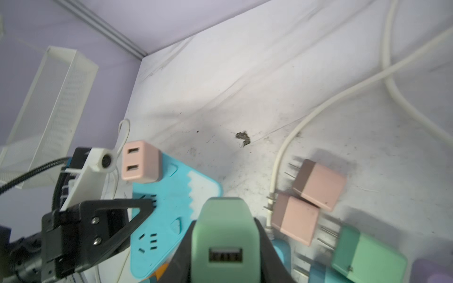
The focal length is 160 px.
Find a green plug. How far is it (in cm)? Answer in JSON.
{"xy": [225, 234], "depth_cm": 5.8}
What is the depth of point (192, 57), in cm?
43.7
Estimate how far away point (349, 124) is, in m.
0.197
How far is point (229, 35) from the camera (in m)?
0.369
